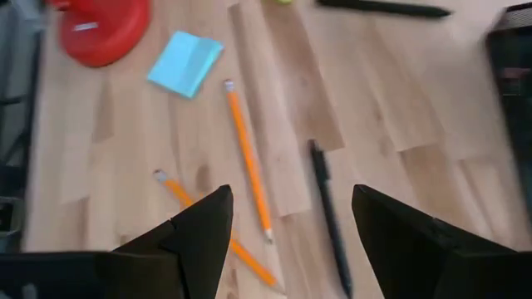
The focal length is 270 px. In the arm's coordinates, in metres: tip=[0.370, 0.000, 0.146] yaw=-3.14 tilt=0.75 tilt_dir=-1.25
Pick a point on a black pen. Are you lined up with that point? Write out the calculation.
Black pen: pixel (317, 154)
Spot straight below the gripper: (329, 223)
Offset right in the picture: about -0.008 m
Offset up in the picture: about 0.067 m
Picture right, in the arm's axes = (cos(yaw), sin(yaw)) = (cos(-3.14), sin(-3.14)) = (-1.000, -0.002)
Picture up, in the arm's axes = (-sin(yaw), cos(yaw)) = (0.002, -1.000)
Move = offset right * picture right + offset up * picture up = -0.008 * (-1.000, -0.002) + 0.067 * (0.002, -1.000) = (0.008, -0.067) m
Target = tip + move = (0.370, 0.000) + (0.008, -0.067) = (0.378, -0.067) m
Length of the move = sqrt(0.008^2 + (-0.067)^2) = 0.067 m
Lined up (within 0.02 m)? 0.067 >= 0.02, so no
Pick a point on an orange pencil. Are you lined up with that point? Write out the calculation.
Orange pencil: pixel (229, 85)
Spot straight below the gripper: (329, 223)
Offset right in the picture: about -0.104 m
Offset up in the picture: about 0.157 m
Picture right, in the arm's axes = (cos(yaw), sin(yaw)) = (cos(-3.14), sin(-3.14)) = (-1.000, -0.002)
Picture up, in the arm's axes = (-sin(yaw), cos(yaw)) = (0.002, -1.000)
Move = offset right * picture right + offset up * picture up = -0.104 * (-1.000, -0.002) + 0.157 * (0.002, -1.000) = (0.104, -0.157) m
Target = tip + move = (0.370, 0.000) + (0.104, -0.157) = (0.474, -0.157) m
Length of the move = sqrt(0.104^2 + (-0.157)^2) = 0.188 m
Lined up (within 0.02 m)? 0.188 >= 0.02, so no
